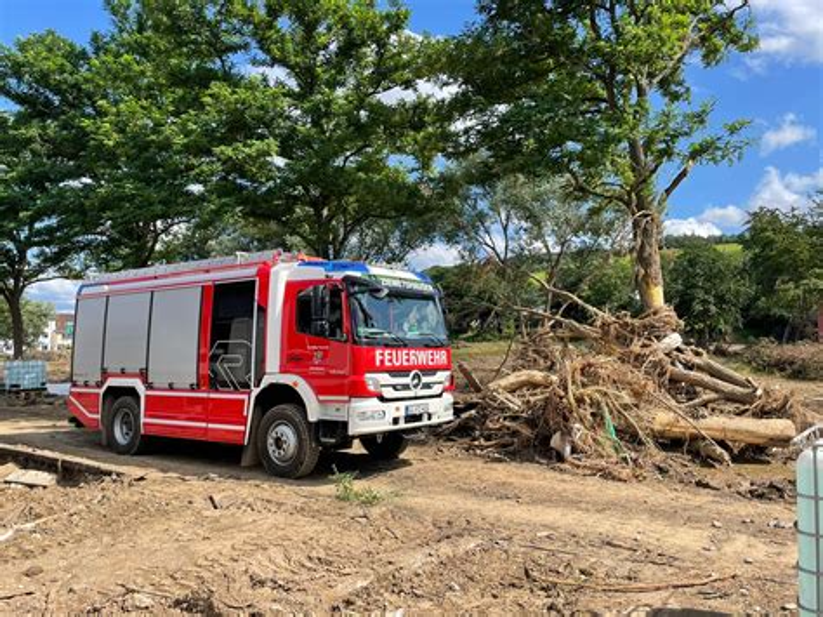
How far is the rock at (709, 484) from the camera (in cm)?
979.7
